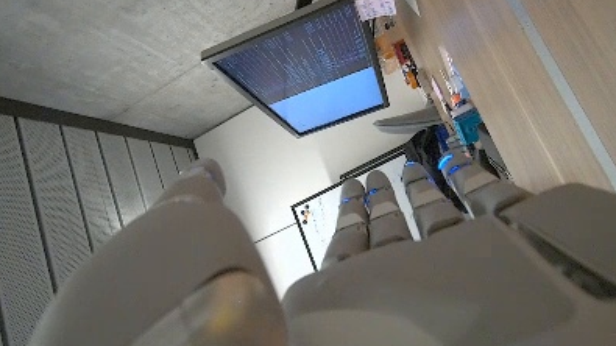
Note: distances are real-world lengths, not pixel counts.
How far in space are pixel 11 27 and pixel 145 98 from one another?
731mm

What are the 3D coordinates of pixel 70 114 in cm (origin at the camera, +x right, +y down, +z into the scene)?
(-119.6, -27.5, 177.5)

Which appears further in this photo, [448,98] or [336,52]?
[448,98]

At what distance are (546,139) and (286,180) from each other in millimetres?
2126

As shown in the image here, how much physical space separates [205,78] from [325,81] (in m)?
1.228

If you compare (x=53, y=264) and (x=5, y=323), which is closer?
(x=5, y=323)

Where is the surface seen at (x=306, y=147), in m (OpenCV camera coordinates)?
(-0.008, -0.169, 2.411)

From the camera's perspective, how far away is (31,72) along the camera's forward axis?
1.433 meters

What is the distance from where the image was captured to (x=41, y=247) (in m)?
1.410

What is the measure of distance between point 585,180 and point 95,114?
6.921 ft

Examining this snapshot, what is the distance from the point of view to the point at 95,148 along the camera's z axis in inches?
72.26

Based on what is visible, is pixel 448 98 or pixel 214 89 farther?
pixel 214 89

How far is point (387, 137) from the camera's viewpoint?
2245 mm

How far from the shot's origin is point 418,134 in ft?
5.663

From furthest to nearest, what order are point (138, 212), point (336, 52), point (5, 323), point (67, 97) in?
point (138, 212) → point (67, 97) → point (5, 323) → point (336, 52)

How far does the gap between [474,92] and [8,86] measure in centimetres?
177.5

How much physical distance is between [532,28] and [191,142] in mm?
2618

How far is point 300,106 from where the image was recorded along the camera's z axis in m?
1.082

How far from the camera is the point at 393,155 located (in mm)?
2064

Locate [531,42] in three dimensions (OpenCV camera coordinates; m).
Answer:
(0.196, -0.105, 0.292)

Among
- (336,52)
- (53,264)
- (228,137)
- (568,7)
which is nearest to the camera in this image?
(568,7)

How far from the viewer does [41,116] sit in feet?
5.340

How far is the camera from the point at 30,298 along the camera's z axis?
51.45 inches
